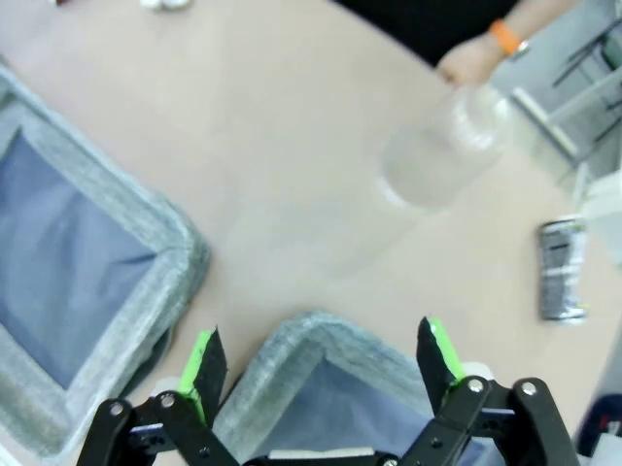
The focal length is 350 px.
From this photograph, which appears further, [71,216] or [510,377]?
[510,377]

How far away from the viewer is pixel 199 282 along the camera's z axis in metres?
0.27

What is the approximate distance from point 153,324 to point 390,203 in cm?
21.9

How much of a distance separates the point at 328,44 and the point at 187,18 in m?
0.15

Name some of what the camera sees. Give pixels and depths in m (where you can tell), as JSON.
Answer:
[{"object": "clear plastic cup", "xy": [441, 155]}, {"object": "crushed dark-silver can", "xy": [561, 282], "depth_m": 0.307}]

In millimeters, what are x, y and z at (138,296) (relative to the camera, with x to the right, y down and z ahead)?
(-135, 44, 259)

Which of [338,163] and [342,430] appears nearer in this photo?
[342,430]

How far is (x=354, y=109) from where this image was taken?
0.32 meters

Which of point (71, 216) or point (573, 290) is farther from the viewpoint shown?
point (573, 290)

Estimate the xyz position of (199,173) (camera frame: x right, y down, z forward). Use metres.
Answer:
(-0.092, -0.057, 0.289)

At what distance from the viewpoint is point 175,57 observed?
11.82 inches

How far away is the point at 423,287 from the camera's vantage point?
1.001 ft

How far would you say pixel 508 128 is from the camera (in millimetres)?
215

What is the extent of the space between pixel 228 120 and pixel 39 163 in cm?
18.7

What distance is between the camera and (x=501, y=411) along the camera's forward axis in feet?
0.27

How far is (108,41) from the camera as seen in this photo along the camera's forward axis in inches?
11.52

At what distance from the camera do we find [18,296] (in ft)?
0.79

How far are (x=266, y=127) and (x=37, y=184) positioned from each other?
0.728 feet
